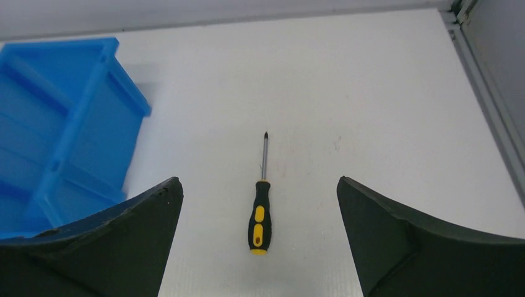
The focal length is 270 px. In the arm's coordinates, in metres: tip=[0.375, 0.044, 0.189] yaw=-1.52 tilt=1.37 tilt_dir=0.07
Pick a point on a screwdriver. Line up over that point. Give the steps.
Screwdriver: at (259, 226)
Going straight down, the gripper lands at: (278, 238)
Offset right in the picture: about -0.019 m
Offset up in the picture: about 0.010 m
Picture right, in the arm's axes = (cos(yaw), sin(yaw)) = (cos(-1.52), sin(-1.52)) = (0.051, -0.999)
Picture up, in the arm's axes = (-sin(yaw), cos(yaw)) = (0.999, 0.051)
Move = offset right * picture right + offset up * picture up = -0.019 * (0.051, -0.999) + 0.010 * (0.999, 0.051) = (0.009, 0.019) m
Target = tip + move = (0.375, 0.044) + (0.009, 0.019) = (0.384, 0.063) m
Length of the move = sqrt(0.009^2 + 0.019^2) = 0.021 m
Lined up before the move (within 0.02 m)? 0.021 >= 0.02, so no
